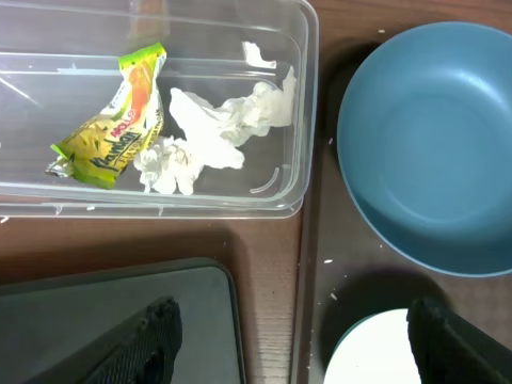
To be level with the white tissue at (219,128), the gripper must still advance 18.4 cm.
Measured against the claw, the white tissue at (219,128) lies left.
